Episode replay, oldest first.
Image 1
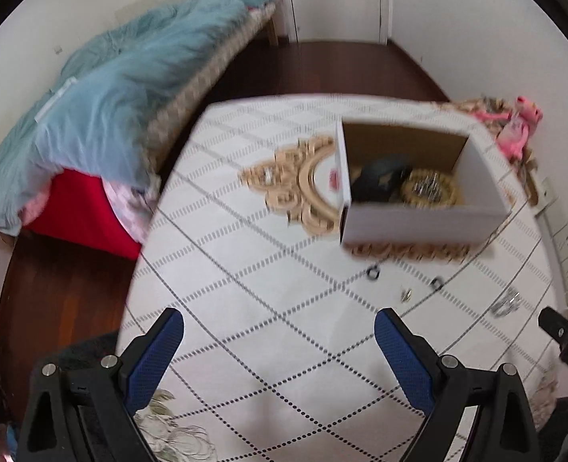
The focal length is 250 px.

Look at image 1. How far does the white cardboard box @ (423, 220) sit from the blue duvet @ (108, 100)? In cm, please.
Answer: About 49.7 cm
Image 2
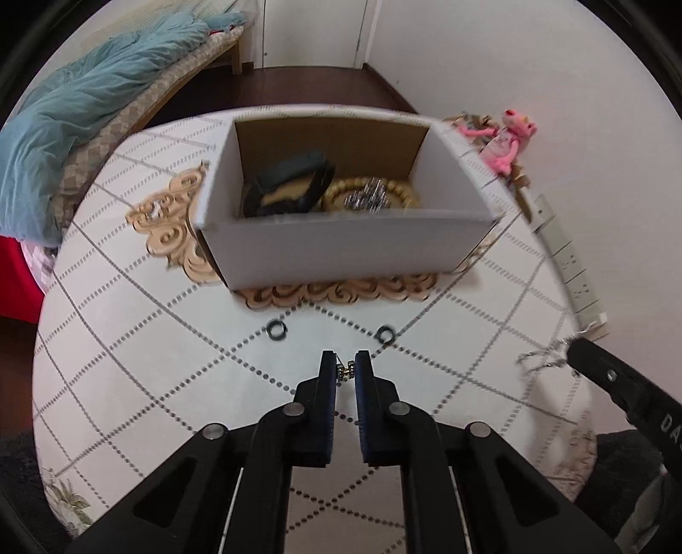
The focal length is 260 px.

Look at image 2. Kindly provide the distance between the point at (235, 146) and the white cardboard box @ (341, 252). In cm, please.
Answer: About 12.7 cm
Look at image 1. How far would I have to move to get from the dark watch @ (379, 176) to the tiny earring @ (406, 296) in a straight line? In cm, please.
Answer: About 12.3 cm
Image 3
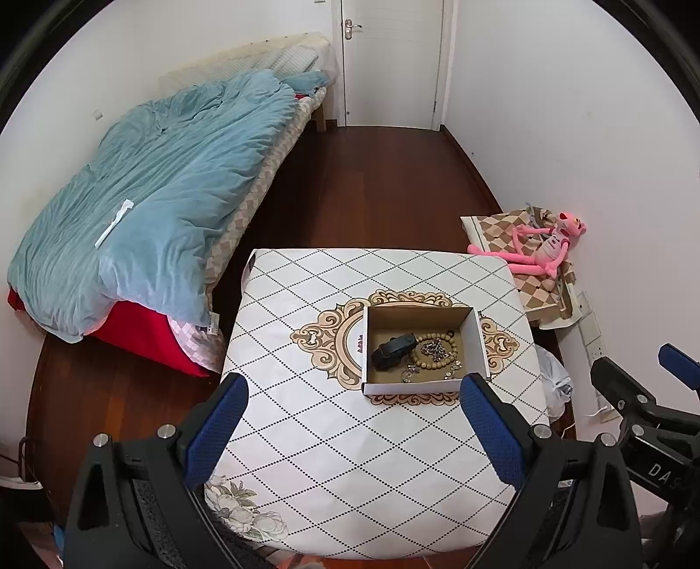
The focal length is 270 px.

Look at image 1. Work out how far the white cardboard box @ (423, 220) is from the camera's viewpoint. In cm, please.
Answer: About 19.7 cm
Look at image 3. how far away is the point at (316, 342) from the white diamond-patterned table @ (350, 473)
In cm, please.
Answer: About 22.6 cm
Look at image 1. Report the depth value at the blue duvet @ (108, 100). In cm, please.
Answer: About 30.2 cm
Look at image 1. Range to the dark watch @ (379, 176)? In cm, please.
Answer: About 23.0 cm
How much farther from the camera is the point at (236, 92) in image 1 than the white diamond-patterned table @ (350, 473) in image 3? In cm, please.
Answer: 101.8 cm
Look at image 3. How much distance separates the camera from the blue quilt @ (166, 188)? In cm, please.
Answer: About 48.2 cm
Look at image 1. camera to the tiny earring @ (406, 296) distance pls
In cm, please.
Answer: About 21.6 cm
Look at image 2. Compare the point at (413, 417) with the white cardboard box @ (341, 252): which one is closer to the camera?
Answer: The point at (413, 417)
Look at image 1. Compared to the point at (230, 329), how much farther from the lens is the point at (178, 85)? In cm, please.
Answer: About 27.1 cm
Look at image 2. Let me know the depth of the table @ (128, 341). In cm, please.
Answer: About 14.4 cm
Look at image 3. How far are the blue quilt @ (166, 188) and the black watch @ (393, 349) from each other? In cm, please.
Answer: About 60.4 cm
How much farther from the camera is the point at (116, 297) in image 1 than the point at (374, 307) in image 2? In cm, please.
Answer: 55.9 cm
